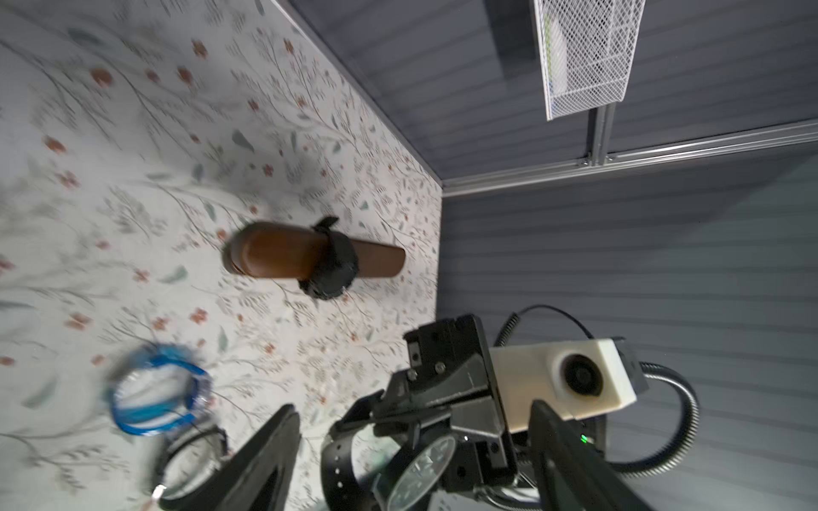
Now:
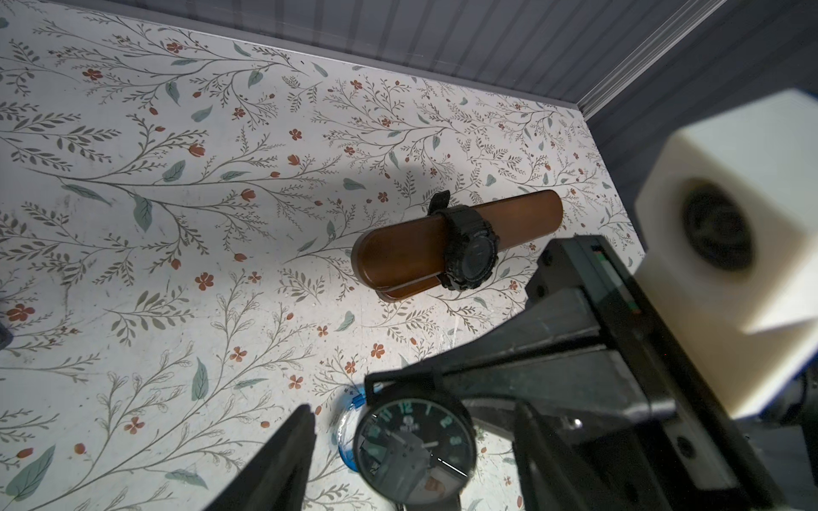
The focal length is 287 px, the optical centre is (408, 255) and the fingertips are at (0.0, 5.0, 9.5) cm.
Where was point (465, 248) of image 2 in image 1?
[334, 270]
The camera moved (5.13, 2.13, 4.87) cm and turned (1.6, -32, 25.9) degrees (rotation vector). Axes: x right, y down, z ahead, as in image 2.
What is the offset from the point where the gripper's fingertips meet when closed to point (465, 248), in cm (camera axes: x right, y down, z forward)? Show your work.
In image 1: (334, 270)
Lens distortion: small
Without the rotation = (334, 270) rotated by (-1.6, 32, -25.9) degrees = (510, 273)
Parallax in x = 510 - 465 = 45 px
Pixels from centre = 510 - 408 = 102 px
Depth = (focal length * move right - pixels from centre * move ahead) / parallax = (287 * 5.13 - 102 * 4.87) / 45 = (1472.31 - 496.74) / 45 = 975.57 / 45 = 21.7 cm
Right of the camera = (x - centre x) * depth / focal length = (465 - 408) * 21.7 / 287 = 4.3 cm
Down from the camera = (y - centre y) * depth / focal length = (248 - 255) * 21.7 / 287 = -0.5 cm
From the fingertips = (right, down, depth) - fingertips = (4.3, -0.5, 21.7) - (0.0, 5.0, 9.5) = (4.3, -5.5, 12.2) cm
Is that point where the fingertips would close? no
